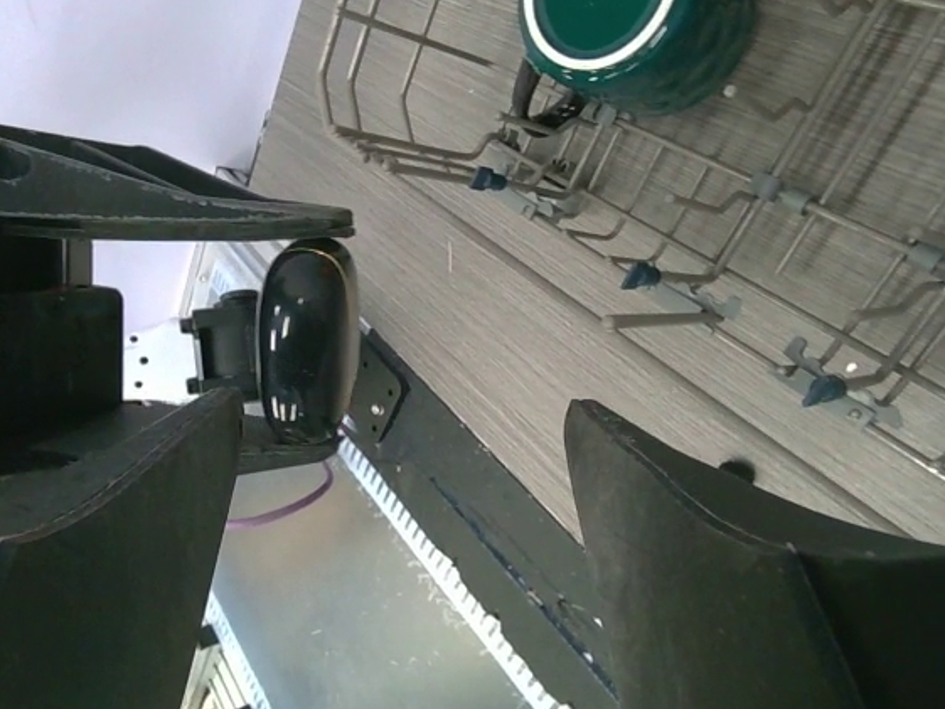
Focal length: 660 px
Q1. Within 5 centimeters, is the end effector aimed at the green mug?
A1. No

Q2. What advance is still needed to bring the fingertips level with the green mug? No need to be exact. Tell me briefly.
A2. Looks like 19 centimeters.

